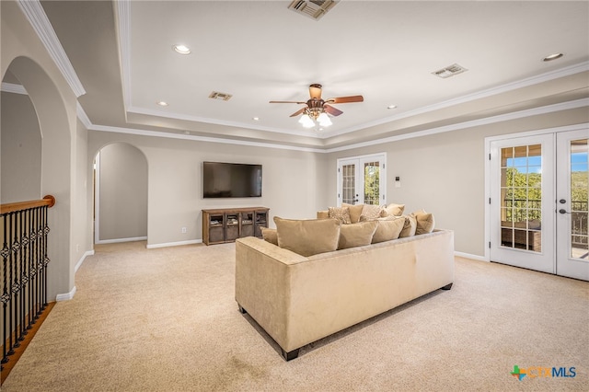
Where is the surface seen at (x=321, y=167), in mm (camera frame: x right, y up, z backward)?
(798, 825, -7910)

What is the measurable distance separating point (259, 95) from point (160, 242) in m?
3.68

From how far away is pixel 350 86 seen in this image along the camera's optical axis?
370 centimetres

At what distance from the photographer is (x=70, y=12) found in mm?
1815

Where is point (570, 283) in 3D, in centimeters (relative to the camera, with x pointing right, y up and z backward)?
(354, -113, -346)

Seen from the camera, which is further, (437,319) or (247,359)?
(437,319)

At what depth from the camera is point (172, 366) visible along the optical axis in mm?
1852

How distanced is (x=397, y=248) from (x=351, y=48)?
2054 millimetres

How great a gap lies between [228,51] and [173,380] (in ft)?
9.48

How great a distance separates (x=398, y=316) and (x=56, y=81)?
12.8 ft

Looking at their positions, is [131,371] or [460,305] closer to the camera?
[131,371]

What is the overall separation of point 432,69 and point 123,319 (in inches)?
166

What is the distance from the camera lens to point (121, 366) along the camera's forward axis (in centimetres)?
185

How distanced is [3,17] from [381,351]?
3268 mm

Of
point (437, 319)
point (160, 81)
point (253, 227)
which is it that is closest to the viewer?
point (437, 319)

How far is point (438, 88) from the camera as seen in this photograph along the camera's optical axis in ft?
12.4

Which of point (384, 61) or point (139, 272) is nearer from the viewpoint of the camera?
point (384, 61)

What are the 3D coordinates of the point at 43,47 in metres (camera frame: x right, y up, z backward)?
(-2.02, 1.20, -2.17)

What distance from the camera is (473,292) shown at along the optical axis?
10.4 feet

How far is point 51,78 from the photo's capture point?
2371mm

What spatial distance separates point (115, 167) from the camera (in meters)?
6.12

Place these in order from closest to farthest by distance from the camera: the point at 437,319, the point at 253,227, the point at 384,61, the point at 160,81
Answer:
the point at 437,319 → the point at 384,61 → the point at 160,81 → the point at 253,227

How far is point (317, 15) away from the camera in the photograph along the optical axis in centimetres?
221
